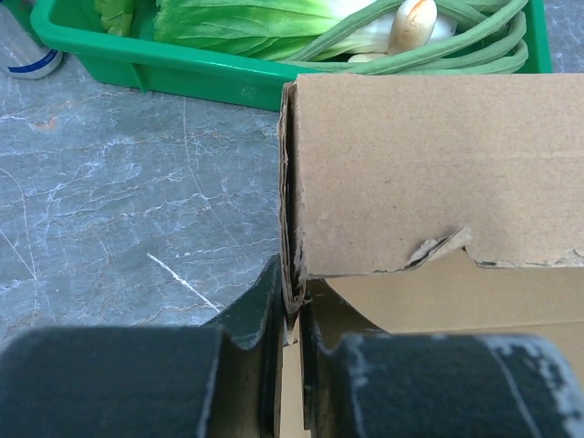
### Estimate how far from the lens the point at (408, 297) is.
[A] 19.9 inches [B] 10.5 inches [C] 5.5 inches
B

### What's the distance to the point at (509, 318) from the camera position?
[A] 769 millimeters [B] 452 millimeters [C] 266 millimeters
C

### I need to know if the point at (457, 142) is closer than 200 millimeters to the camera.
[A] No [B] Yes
B

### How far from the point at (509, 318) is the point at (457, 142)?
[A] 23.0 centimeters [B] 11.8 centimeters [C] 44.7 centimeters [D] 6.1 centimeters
A

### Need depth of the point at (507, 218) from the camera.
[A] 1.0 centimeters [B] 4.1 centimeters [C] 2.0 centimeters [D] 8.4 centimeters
D

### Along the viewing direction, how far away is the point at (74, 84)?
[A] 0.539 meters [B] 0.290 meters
B

